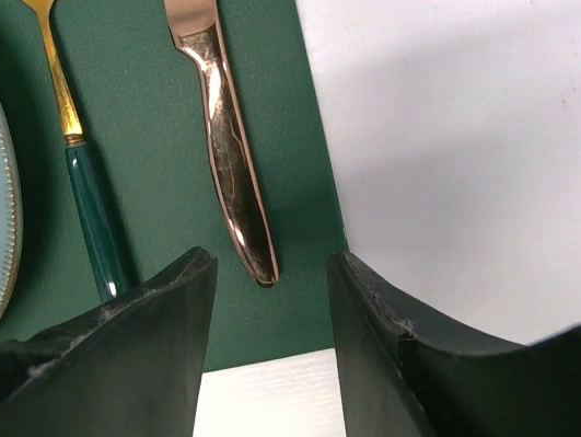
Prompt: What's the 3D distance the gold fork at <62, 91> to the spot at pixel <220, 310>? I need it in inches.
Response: 4.4 inches.

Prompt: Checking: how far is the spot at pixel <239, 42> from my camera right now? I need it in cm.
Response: 16.3 centimeters.

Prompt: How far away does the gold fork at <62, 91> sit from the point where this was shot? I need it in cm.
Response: 16.5 centimeters.

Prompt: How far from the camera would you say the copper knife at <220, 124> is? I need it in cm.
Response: 16.6 centimeters.

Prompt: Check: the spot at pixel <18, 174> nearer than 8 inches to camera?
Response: Yes.

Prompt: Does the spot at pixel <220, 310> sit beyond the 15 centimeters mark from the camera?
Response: Yes.

